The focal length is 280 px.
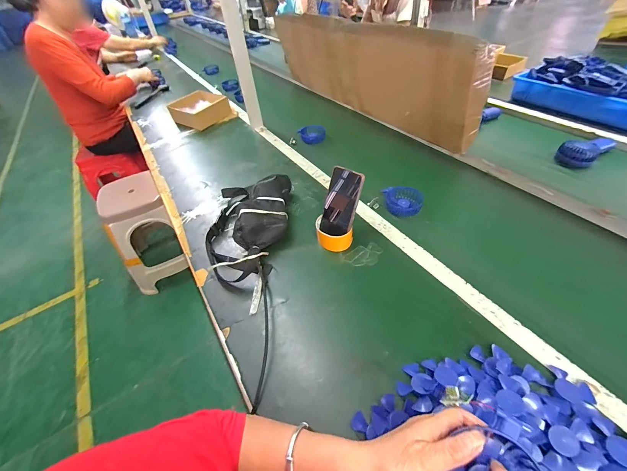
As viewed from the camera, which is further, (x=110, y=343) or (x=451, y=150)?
(x=110, y=343)

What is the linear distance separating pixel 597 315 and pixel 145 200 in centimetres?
166.6

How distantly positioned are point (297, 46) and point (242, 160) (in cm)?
61.9

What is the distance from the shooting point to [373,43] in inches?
32.44

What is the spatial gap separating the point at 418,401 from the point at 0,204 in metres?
2.833

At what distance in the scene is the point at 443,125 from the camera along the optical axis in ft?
2.647

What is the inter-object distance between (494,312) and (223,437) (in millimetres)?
460

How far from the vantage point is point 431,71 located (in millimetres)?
748

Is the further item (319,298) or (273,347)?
(319,298)

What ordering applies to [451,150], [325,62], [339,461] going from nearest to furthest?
[339,461], [451,150], [325,62]

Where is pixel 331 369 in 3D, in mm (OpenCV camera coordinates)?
(29, 221, 469)

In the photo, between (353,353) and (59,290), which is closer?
(353,353)

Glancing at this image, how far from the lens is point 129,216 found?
4.013ft

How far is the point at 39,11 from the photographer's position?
1.192 m

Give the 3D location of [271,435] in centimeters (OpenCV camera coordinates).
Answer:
(-4.8, 22.5, 32.0)

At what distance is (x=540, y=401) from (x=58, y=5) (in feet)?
6.759

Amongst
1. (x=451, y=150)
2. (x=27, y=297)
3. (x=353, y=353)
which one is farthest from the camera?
(x=27, y=297)

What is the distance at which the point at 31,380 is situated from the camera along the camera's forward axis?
120.0 centimetres

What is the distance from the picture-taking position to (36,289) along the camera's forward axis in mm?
1476

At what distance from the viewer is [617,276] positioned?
2.486 ft

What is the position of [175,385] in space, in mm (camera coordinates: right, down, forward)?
(-550, 595, 1125)

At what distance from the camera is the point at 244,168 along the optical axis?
36.01 inches

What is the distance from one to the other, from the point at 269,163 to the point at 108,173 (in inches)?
46.90
